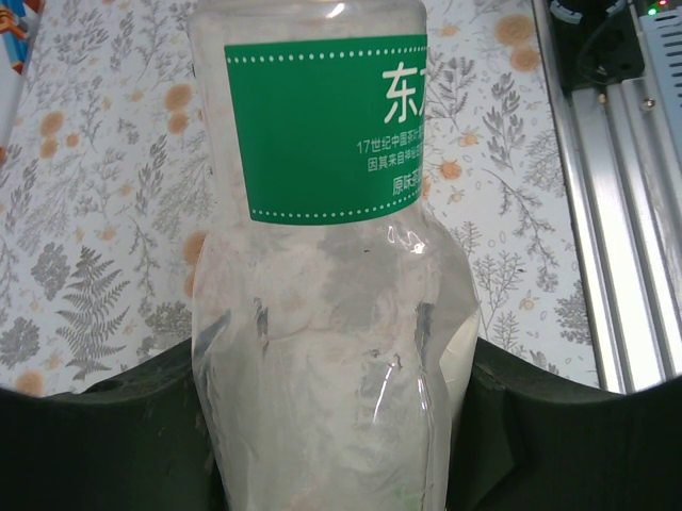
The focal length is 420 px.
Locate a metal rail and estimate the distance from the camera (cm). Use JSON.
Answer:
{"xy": [618, 213], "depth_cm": 36.1}

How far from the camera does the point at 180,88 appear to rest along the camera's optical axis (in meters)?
0.537

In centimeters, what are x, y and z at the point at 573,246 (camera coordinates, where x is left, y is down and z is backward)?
(-20.7, -0.9, -36.2)

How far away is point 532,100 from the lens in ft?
1.345

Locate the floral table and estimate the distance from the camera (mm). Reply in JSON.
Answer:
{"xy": [96, 213], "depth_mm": 512}

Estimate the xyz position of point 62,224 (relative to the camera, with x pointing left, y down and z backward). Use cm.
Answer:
(34.7, -4.1, -52.2)

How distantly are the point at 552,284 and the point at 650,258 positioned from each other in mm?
80

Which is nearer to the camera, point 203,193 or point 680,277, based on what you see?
point 680,277

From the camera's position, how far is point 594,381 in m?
0.330

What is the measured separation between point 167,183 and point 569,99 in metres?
0.443

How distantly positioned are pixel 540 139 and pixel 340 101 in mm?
399

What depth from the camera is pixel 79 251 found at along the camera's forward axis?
50.2 centimetres

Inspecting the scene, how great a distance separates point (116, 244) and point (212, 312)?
473 millimetres

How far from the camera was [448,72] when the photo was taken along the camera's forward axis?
44.3cm

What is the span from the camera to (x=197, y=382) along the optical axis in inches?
3.25

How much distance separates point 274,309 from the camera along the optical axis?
0.075 m

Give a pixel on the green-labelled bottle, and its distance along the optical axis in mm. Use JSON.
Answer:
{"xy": [330, 266], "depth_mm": 72}

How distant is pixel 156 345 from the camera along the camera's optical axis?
1.436 feet

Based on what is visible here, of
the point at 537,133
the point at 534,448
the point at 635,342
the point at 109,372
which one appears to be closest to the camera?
the point at 534,448

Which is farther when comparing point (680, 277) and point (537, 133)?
point (537, 133)
